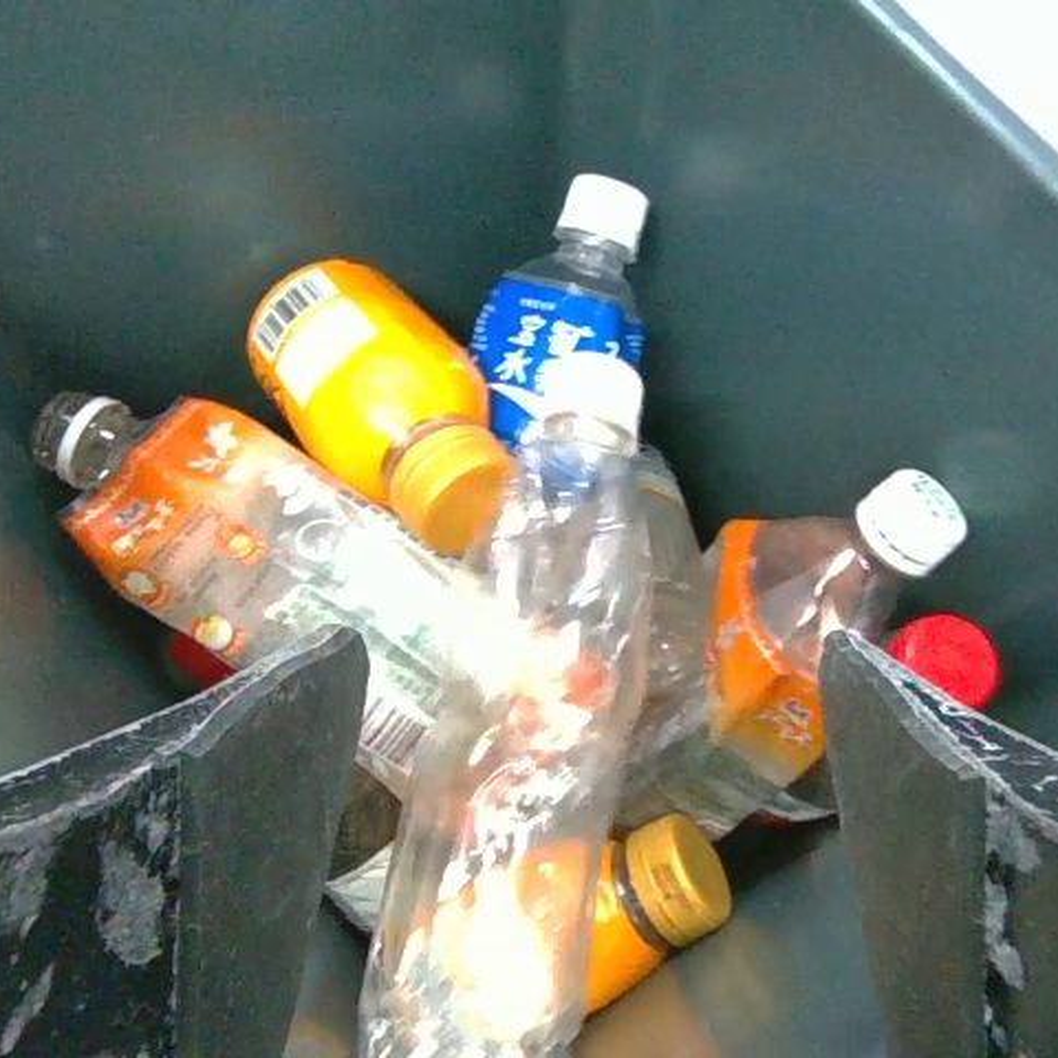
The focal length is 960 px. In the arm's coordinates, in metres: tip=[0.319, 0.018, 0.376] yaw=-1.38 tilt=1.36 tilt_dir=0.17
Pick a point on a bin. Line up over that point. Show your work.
Bin: at (18, 186)
Spot straight below the gripper: (555, 787)
Offset right in the image ≈ -0.161 m
Offset up in the image ≈ 0.155 m
Image right, in the arm's axes = (cos(yaw), sin(yaw)) = (cos(-1.38), sin(-1.38)) = (0.190, -0.982)
Image up, in the arm's axes = (-sin(yaw), cos(yaw)) = (0.982, 0.190)
Move = offset right × image right + offset up × image up = -0.161 × (0.190, -0.982) + 0.155 × (0.982, 0.190) = (0.122, 0.188) m
Target = tip + move = (0.319, 0.018) + (0.122, 0.188) = (0.441, 0.206) m
Distance to move = √(0.122² + 0.188²) = 0.224 m
Lined up before the move (within 0.02 m)? 0.224 ≥ 0.02, so no
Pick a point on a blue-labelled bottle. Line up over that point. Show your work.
Blue-labelled bottle: at (558, 309)
Spot straight below the gripper: (555, 787)
Offset right in the image ≈ -0.006 m
Offset up in the image ≈ 0.178 m
Image right, in the arm's axes = (cos(yaw), sin(yaw)) = (cos(-1.38), sin(-1.38)) = (0.190, -0.982)
Image up, in the arm's axes = (-sin(yaw), cos(yaw)) = (0.982, 0.190)
Move = offset right × image right + offset up × image up = -0.006 × (0.190, -0.982) + 0.178 × (0.982, 0.190) = (0.174, 0.040) m
Target = tip + move = (0.319, 0.018) + (0.174, 0.040) = (0.493, 0.058) m
Distance to move = √(0.174² + 0.040²) = 0.179 m
Lined up before the move (within 0.02 m)? 0.179 ≥ 0.02, so no
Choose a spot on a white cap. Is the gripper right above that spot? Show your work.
White cap: at (909, 516)
Spot straight below the gripper: (555, 787)
Offset right in the image ≈ 0.107 m
Offset up in the image ≈ 0.089 m
Image right, in the arm's axes = (cos(yaw), sin(yaw)) = (cos(-1.38), sin(-1.38)) = (0.190, -0.982)
Image up, in the arm's axes = (-sin(yaw), cos(yaw)) = (0.982, 0.190)
Move = offset right × image right + offset up × image up = 0.107 × (0.190, -0.982) + 0.089 × (0.982, 0.190) = (0.108, -0.088) m
Target = tip + move = (0.319, 0.018) + (0.108, -0.088) = (0.427, -0.070) m
Distance to move = √(0.108² + (-0.088)²) = 0.139 m
Lined up (within 0.02 m)? 0.139 ≥ 0.02, so no
